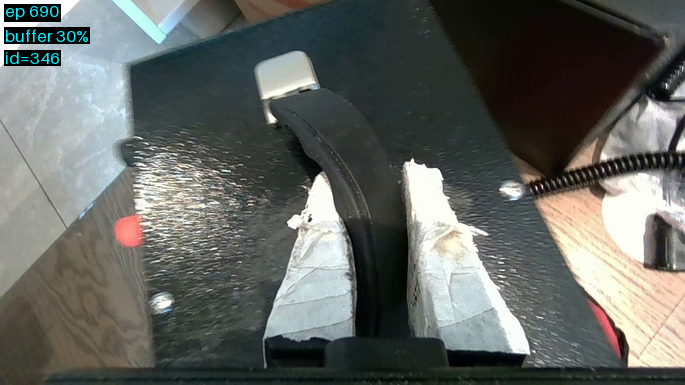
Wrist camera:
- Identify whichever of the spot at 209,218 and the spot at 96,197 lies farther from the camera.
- the spot at 96,197
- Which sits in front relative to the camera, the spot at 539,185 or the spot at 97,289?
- the spot at 539,185
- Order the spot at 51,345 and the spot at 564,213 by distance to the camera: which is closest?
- the spot at 564,213
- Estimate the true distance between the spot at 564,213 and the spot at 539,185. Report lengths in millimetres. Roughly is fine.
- 56 millimetres
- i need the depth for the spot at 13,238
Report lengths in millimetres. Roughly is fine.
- 656 millimetres
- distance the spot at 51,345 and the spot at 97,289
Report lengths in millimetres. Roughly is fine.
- 111 millimetres
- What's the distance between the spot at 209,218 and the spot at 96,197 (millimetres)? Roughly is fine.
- 640 millimetres
